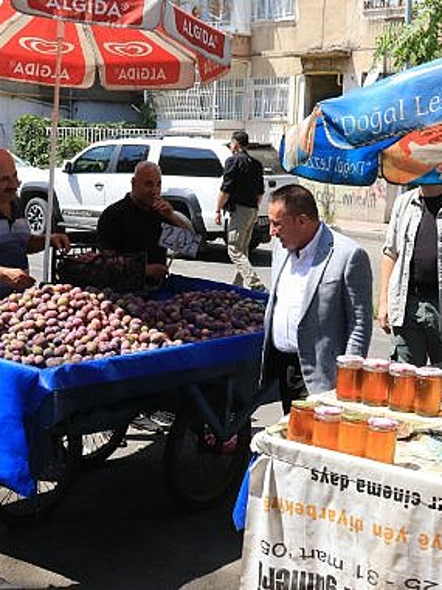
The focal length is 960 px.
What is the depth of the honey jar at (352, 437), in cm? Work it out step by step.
Edges: (354, 413), (351, 455)
Physical size ≈ 15.8 cm
Apparent size = sqrt((354 - 351)^2 + (455 - 413)^2) = 42 px
Distance = focal length * physical size / apparent size = 960 * 15.8 / 42 = 361.1 cm
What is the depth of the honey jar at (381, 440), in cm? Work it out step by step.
Edges: (383, 416), (379, 462)
Physical size ≈ 16.7 cm
Apparent size = sqrt((383 - 379)^2 + (462 - 416)^2) = 46 px
Distance = focal length * physical size / apparent size = 960 * 16.7 / 46 = 348.5 cm
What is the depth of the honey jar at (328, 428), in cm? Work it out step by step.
Edges: (328, 405), (323, 448)
Physical size ≈ 16.4 cm
Apparent size = sqrt((328 - 323)^2 + (448 - 405)^2) = 43 px
Distance = focal length * physical size / apparent size = 960 * 16.4 / 43 = 366.1 cm
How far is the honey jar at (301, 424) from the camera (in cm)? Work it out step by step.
Edges: (304, 400), (299, 442)
Physical size ≈ 16.8 cm
Apparent size = sqrt((304 - 299)^2 + (442 - 400)^2) = 42 px
Distance = focal length * physical size / apparent size = 960 * 16.8 / 42 = 384.0 cm
